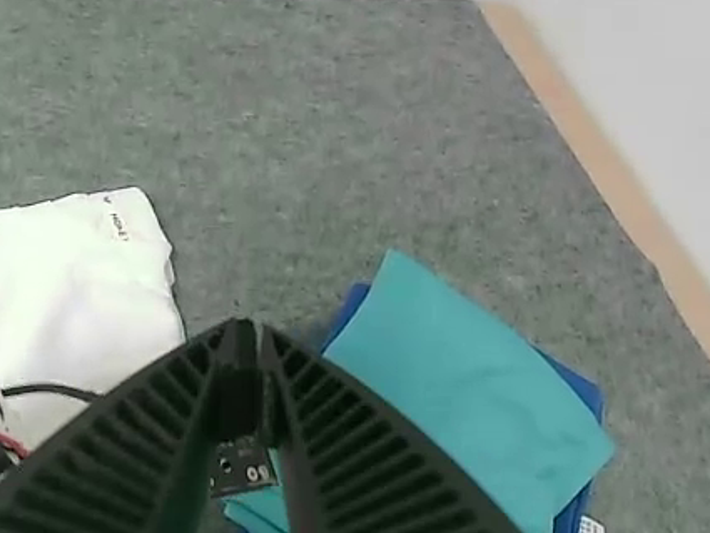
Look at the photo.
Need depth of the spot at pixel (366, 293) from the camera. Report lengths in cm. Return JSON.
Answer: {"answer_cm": 41.6}
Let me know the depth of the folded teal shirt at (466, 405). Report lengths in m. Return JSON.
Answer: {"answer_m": 0.366}
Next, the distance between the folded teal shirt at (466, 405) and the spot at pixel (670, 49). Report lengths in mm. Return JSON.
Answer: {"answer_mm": 342}
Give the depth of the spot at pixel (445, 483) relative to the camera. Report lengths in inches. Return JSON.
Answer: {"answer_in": 3.7}
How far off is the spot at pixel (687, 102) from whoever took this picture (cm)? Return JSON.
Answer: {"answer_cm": 55.6}
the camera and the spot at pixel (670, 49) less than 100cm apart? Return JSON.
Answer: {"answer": true}
